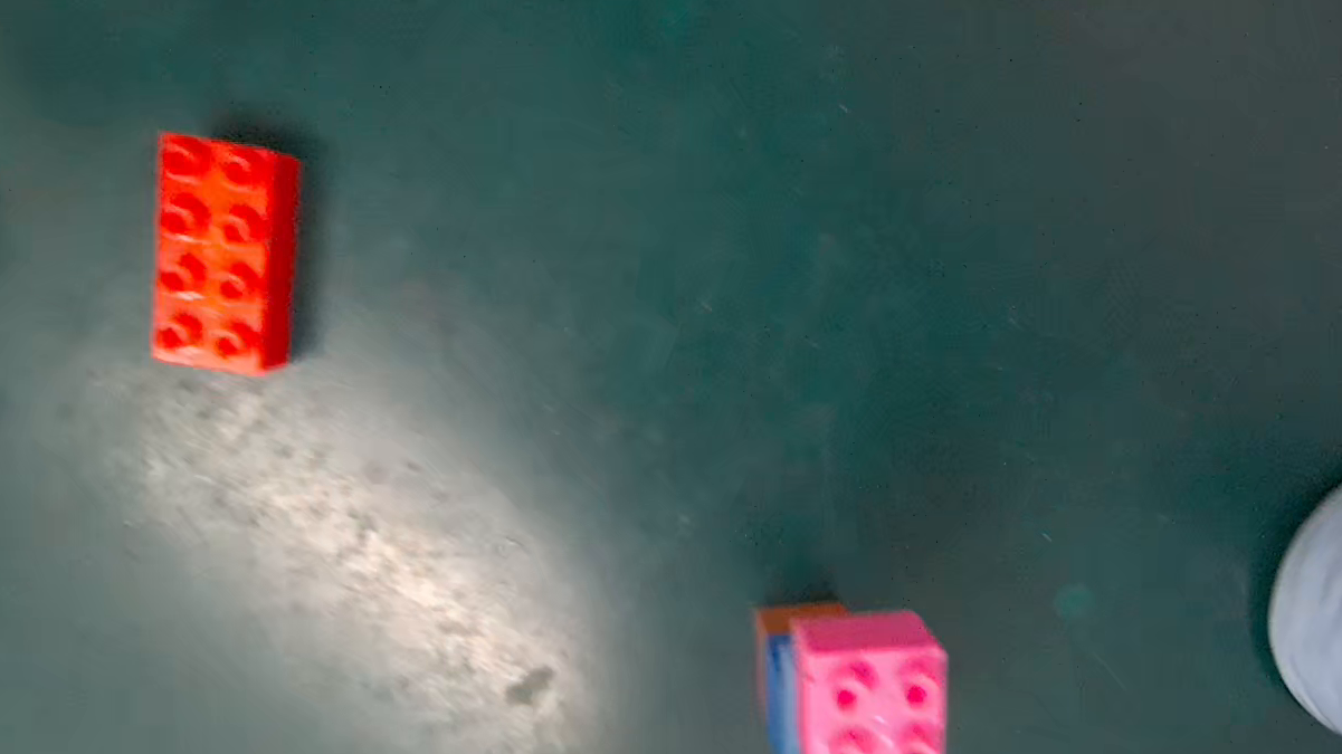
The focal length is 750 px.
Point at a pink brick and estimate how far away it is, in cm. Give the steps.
Position in the image: (867, 660)
Edges: (800, 707), (946, 695)
Apparent span = √((946 − 800)² + (707 − 695)²) = 146 px
True span ≈ 3.5 cm
Depth = focal length × true span / apparent span = 750 × 3.5 / 146 = 18.0 cm
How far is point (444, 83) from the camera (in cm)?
24.7
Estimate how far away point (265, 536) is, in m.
0.27
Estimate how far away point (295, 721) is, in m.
0.28
